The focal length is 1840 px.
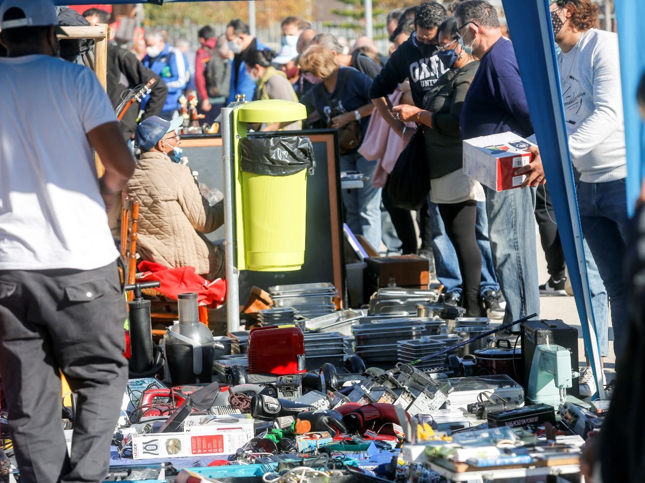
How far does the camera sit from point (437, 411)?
9.00 meters

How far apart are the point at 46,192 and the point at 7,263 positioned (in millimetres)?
270

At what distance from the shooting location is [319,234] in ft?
46.7

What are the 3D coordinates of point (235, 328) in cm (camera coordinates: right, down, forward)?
(-60, 60, 1275)

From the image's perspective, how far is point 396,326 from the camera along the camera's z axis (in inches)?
444

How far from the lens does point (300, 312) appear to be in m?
12.9

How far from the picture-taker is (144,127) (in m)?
12.9

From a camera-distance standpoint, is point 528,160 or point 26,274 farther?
point 528,160

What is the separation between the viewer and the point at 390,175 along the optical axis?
46.7 ft

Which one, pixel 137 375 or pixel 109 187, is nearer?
pixel 109 187

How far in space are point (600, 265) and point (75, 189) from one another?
14.0 feet

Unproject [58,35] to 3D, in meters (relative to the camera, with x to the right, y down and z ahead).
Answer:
(-1.32, -1.03, 9.18)

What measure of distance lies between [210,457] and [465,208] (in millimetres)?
5311

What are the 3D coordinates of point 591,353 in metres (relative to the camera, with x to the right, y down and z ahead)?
(1.27, 0.53, 8.68)

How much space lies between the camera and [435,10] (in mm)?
13572

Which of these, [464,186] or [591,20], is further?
[464,186]

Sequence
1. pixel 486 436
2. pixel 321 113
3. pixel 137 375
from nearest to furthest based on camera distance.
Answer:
pixel 486 436 → pixel 137 375 → pixel 321 113

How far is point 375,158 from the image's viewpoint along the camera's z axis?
16579 mm

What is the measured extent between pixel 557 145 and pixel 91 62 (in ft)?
11.9

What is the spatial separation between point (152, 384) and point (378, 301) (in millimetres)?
3144

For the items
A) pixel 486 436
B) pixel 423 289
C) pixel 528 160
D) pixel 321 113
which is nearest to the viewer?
pixel 486 436

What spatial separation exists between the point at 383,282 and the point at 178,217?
6.51 ft

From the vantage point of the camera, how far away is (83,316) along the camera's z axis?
20.5 ft
